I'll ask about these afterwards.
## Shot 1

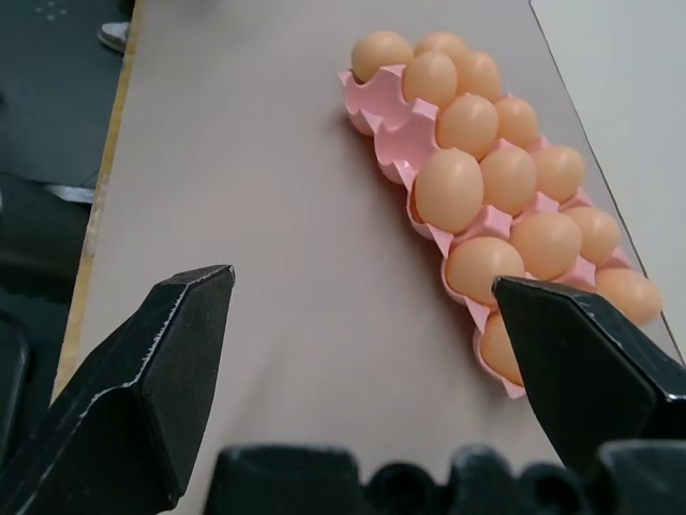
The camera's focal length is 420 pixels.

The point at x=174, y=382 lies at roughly 6 cm from the camera.
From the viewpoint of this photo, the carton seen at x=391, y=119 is 30 cm away.
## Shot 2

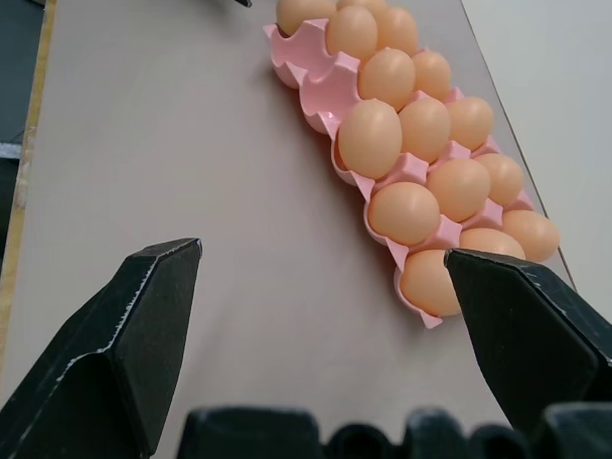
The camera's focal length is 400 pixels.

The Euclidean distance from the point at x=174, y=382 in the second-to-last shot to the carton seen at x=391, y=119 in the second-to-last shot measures 27 cm.
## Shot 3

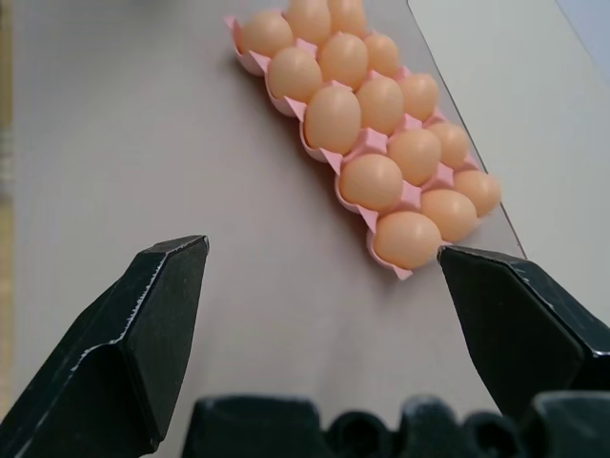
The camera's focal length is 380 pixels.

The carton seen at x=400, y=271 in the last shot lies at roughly 25 cm from the camera.
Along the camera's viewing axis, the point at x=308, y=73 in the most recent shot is 27 cm out.
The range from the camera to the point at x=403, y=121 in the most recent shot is 30 cm.
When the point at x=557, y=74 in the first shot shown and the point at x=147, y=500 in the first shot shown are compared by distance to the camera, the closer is the point at x=147, y=500 in the first shot shown.
